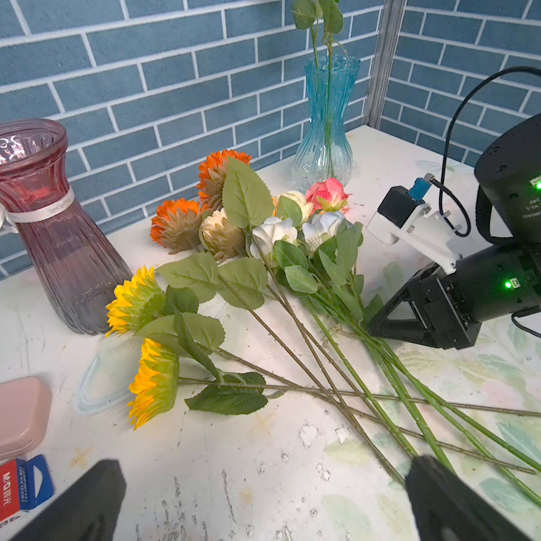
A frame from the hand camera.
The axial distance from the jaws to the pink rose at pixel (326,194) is 43.6 centimetres.
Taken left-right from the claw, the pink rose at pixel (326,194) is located 10.0 centimetres to the right.
